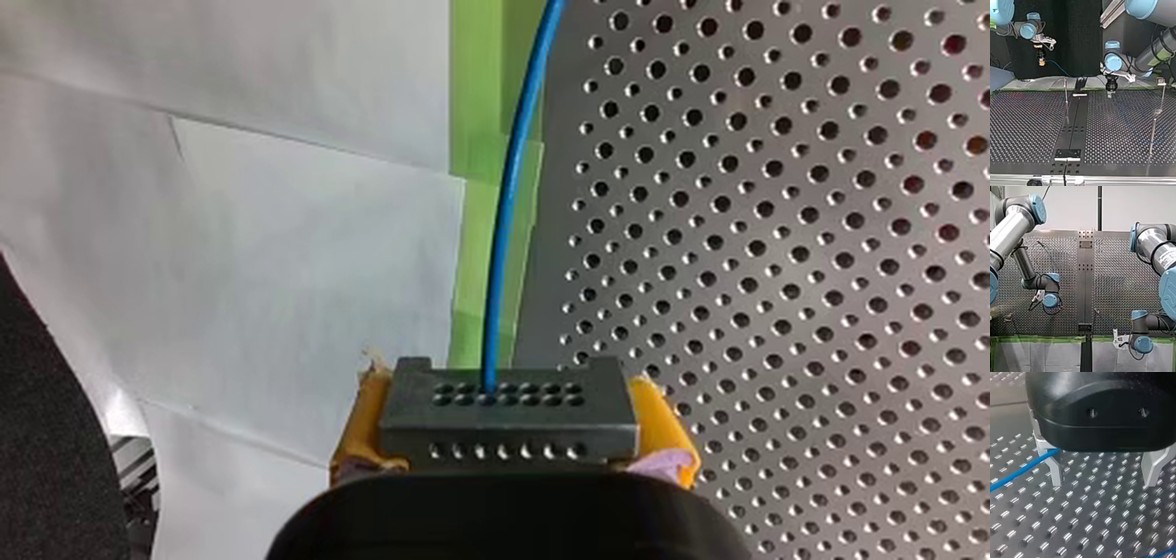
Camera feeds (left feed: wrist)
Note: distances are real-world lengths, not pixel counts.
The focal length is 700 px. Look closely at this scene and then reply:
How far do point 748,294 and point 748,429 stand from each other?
0.268 ft

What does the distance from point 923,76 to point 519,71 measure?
0.591 feet

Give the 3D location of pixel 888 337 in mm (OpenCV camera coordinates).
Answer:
(193, 19, 350)

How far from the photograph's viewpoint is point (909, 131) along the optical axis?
31.2 cm

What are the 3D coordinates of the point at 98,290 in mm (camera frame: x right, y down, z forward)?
(-299, -7, 529)

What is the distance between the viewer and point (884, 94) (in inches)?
12.33

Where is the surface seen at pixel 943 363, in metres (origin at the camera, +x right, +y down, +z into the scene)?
(0.219, 0.031, 0.346)

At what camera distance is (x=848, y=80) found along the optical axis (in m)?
0.31

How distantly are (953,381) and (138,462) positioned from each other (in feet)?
2.02

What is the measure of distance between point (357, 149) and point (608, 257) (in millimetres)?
154

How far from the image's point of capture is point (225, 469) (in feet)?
1.88

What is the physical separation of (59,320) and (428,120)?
0.37m

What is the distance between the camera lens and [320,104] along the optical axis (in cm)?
39.8

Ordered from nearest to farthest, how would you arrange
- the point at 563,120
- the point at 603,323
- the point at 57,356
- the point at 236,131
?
1. the point at 563,120
2. the point at 603,323
3. the point at 236,131
4. the point at 57,356

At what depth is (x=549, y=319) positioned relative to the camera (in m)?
0.40

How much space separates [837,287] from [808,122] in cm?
8.3

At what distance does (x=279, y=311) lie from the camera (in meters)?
0.48

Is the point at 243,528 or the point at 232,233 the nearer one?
the point at 232,233

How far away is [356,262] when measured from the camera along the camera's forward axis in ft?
1.43

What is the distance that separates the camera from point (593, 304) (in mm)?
391

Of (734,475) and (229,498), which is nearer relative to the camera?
(734,475)

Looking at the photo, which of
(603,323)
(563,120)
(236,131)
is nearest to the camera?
(563,120)

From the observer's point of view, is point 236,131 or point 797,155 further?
point 236,131
